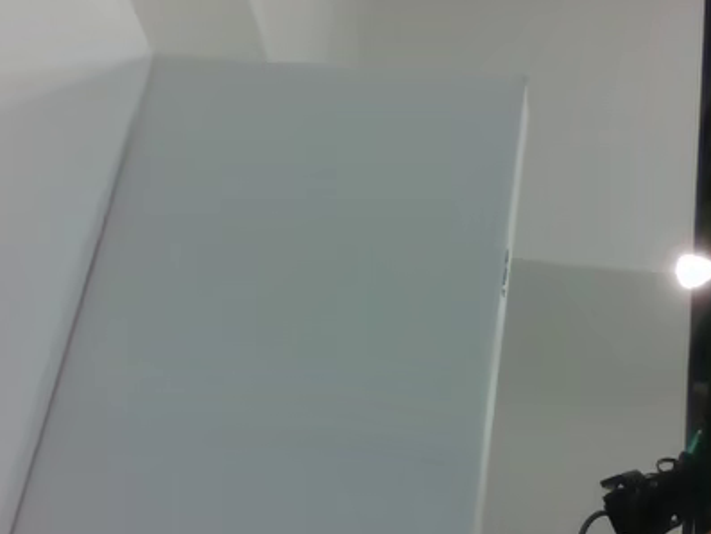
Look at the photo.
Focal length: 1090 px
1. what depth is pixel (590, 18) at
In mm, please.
Roughly 2543 millimeters.
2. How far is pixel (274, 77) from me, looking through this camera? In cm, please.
Roughly 110.7 centimeters.
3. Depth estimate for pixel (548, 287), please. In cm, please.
Roughly 219.9 centimeters.
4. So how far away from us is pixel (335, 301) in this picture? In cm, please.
Roughly 96.8 centimeters.
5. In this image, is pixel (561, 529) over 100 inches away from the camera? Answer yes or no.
No.
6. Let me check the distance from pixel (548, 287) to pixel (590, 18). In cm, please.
Roughly 70.8 centimeters.
